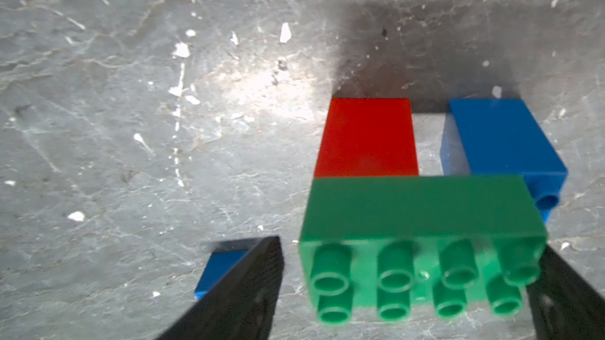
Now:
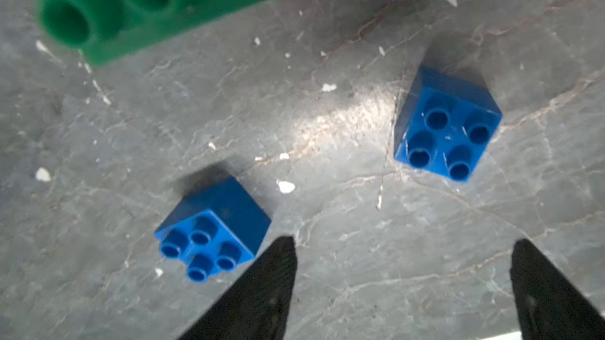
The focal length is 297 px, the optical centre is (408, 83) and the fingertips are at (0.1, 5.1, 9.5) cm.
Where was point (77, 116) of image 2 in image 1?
[144, 187]
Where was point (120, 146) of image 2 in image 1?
[174, 213]
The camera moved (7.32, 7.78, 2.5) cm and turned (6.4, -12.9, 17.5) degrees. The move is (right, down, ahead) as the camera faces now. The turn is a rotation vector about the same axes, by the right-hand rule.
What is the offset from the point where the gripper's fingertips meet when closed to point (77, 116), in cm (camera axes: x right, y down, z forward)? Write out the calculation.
Same point in image 1: (144, 187)
Lens distortion: small
Without the rotation = (144, 187) rotated by (-6.4, 12.9, -17.5) degrees = (276, 267)
Disparity in x = 276 − 77 = 199 px
Pixels from centre = 276 − 408 = -132 px
Depth = (focal length × move right − pixels from centre × move ahead) / disparity = (297 × 7.32 − (-132) × 2.5) / 199 = (2174.04 − (-330)) / 199 = 2504.04 / 199 = 12.6 cm
Right of the camera = (x − centre x) × depth / focal length = (77 − 408) × 12.6 / 297 = -14.0 cm
Down from the camera = (y − centre y) × depth / focal length = (116 − 83) × 12.6 / 297 = 1.4 cm
From the fingertips = (right, down, depth) − fingertips = (-14.0, 1.4, 12.6) − (0.1, 5.1, 9.5) = (-14.1, -3.7, 3.1) cm
If I closed now, would that point be between the fingertips? no
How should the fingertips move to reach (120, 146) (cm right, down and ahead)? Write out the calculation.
Same point in image 1: (174, 213)
Lens distortion: small
Without the rotation = (174, 213) rotated by (-6.4, 12.9, -17.5) degrees = (305, 288)
Disparity in x = 305 − 120 = 185 px
Pixels from centre = 305 − 408 = -103 px
Depth = (focal length × move right − pixels from centre × move ahead) / disparity = (297 × 7.32 − (-103) × 2.5) / 185 = (2174.04 − (-257.5)) / 185 = 2431.54 / 185 = 13.1 cm
Right of the camera ≈ -12.7 cm
Down from the camera ≈ 2.6 cm
From the fingertips = (right, down, depth) − fingertips = (-12.7, 2.6, 13.1) − (0.1, 5.1, 9.5) = (-12.8, -2.5, 3.6) cm
If I closed now, would that point be between the fingertips? no
